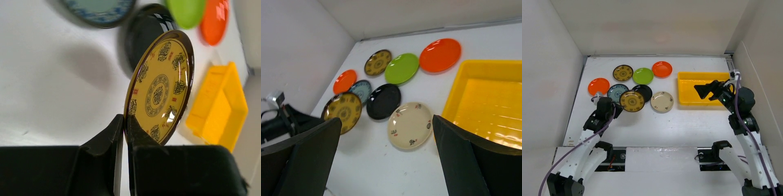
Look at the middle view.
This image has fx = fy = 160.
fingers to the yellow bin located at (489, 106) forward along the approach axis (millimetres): 163
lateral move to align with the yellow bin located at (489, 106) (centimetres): right: 25.2
